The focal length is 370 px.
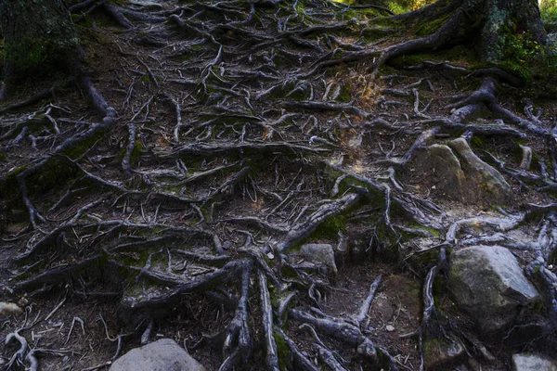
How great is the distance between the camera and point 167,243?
4004mm

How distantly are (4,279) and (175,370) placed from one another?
7.62 feet

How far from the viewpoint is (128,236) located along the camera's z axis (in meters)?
4.02

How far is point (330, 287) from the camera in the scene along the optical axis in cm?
366

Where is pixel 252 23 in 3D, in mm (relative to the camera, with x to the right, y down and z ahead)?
(-668, -4090, 9320)

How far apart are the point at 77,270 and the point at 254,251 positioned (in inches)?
74.9

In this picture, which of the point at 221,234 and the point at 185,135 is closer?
the point at 221,234

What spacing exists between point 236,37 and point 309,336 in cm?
761

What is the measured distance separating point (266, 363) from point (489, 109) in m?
4.89

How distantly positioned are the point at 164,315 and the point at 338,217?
2.06 metres

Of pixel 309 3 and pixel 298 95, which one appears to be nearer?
pixel 298 95

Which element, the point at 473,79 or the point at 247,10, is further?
the point at 247,10

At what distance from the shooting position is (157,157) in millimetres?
5203

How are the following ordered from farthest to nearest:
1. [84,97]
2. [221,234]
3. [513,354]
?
[84,97], [221,234], [513,354]

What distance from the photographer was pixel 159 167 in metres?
5.12

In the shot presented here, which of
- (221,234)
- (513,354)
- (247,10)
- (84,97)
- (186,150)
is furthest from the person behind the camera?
(247,10)

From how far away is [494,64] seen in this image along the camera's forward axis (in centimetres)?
580

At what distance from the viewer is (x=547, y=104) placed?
553 centimetres

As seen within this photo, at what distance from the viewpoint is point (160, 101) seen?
259 inches

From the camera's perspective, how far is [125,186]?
4.77 metres

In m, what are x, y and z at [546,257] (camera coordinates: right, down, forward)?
(2.57, 0.69, 3.55)

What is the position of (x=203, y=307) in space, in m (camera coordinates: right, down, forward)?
(-0.70, 1.14, 3.46)

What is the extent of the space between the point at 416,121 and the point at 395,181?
4.60 ft
